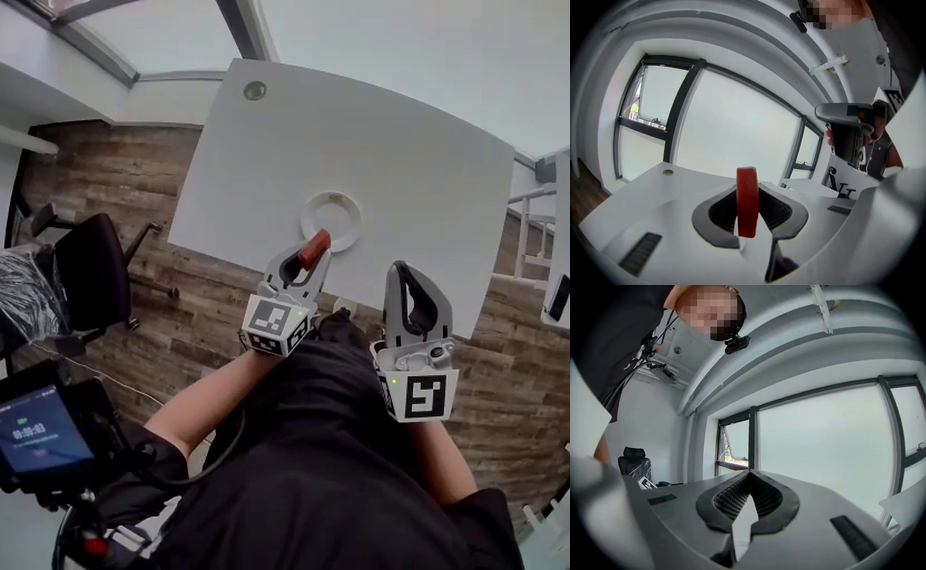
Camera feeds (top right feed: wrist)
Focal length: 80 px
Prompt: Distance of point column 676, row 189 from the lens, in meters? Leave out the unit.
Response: 0.304

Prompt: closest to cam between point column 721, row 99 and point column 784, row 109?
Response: point column 721, row 99

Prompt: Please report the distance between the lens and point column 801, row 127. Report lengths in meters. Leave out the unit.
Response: 1.192

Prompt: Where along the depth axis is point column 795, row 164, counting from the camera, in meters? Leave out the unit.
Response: 1.282

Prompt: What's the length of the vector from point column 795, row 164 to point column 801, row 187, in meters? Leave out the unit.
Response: 0.568

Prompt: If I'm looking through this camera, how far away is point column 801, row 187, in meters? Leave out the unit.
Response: 0.771

